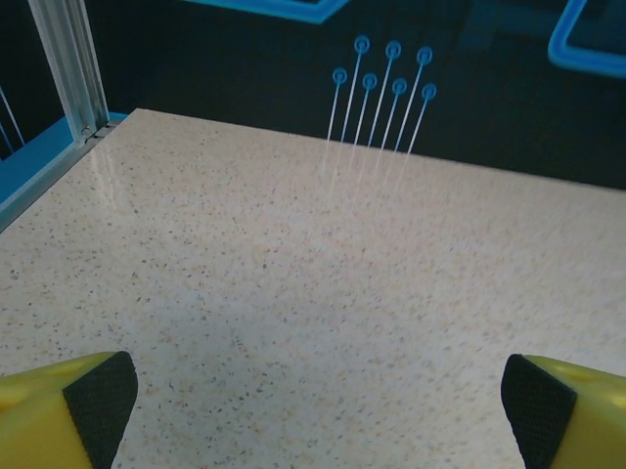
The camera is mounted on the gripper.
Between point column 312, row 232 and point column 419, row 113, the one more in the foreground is point column 312, row 232.
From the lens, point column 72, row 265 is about 30.1 cm away.
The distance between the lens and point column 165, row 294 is 29.3 cm.
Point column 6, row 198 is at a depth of 37.2 cm.
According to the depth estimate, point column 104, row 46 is 46.5 cm from the camera.
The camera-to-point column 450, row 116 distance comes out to 48.0 cm.
